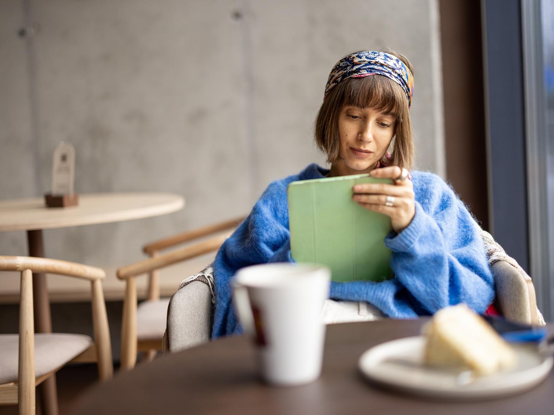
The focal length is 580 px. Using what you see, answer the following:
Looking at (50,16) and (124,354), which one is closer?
(124,354)

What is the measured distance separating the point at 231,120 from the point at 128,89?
669 mm

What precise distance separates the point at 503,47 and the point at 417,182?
1.48 meters

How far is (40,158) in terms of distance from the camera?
3680 millimetres

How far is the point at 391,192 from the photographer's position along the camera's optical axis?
1.08 metres

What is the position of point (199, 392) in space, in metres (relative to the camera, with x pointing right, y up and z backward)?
(-0.08, -0.20, -0.64)

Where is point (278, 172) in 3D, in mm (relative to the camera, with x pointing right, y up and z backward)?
(12, 214, -3549)

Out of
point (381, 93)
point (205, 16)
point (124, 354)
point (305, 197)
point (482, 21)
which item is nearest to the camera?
point (305, 197)

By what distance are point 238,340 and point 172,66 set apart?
9.82 ft

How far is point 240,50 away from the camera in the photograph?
11.5 feet

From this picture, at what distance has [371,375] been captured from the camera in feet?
2.06

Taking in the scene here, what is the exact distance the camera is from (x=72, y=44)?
11.8 ft

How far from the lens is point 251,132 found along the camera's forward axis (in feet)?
11.6

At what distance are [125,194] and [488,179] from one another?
74.9 inches

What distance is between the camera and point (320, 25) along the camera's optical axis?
11.2 ft

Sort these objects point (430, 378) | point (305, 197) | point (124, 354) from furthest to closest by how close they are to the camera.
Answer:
1. point (124, 354)
2. point (305, 197)
3. point (430, 378)

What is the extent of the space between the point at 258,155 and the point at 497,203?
1458 millimetres

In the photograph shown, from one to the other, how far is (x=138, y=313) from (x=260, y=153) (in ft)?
5.02

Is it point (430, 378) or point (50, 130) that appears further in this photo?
point (50, 130)

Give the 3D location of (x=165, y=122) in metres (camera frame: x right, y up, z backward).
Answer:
(-0.69, 0.53, -3.59)

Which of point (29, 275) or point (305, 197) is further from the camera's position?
point (29, 275)

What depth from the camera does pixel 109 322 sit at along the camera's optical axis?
11.0 ft

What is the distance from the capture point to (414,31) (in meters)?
3.33
